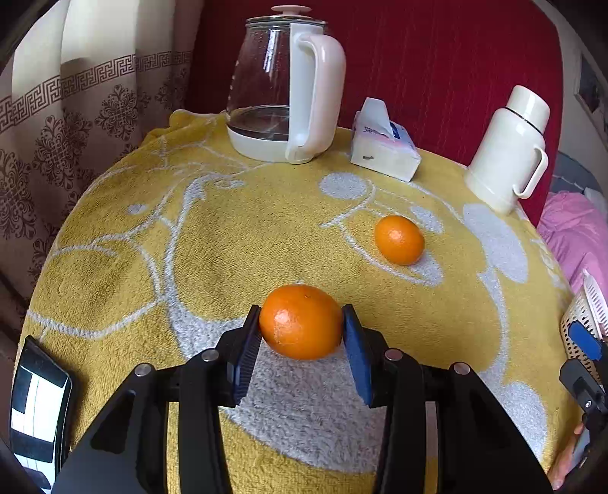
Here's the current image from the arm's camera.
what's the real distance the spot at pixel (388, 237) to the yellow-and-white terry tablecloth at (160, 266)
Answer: 17.5 centimeters
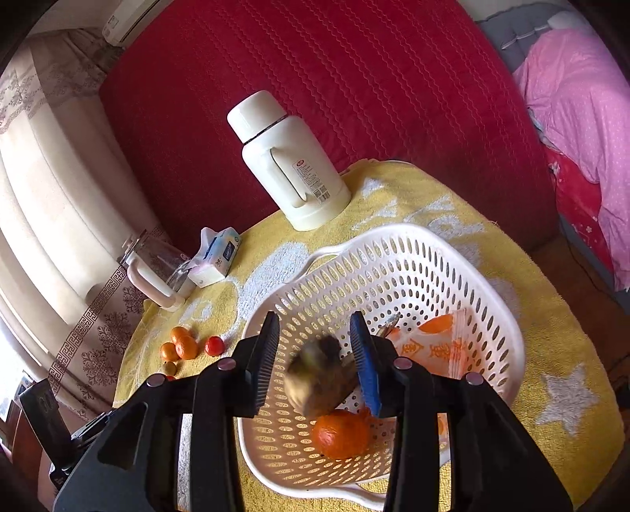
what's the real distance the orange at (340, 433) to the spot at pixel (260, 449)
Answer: 5.0 centimeters
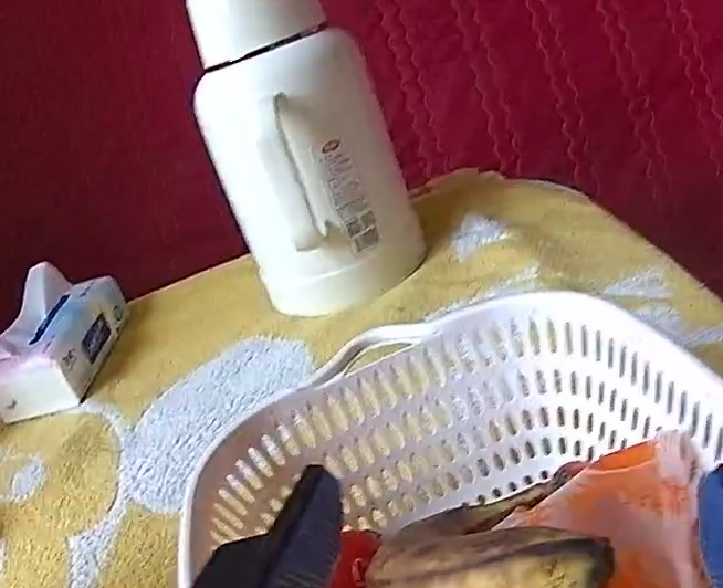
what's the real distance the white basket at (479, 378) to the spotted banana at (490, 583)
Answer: 12.1 centimeters
